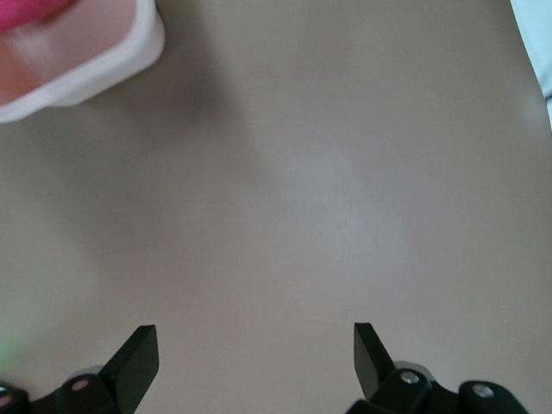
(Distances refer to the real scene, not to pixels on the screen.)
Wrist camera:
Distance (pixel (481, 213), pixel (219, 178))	41.1 cm.
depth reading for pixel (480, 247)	53.4 cm.
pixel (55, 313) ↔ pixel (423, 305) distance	60.4 cm.
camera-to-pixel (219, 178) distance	49.6 cm.
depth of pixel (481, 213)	52.1 cm.
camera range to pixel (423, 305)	55.3 cm.
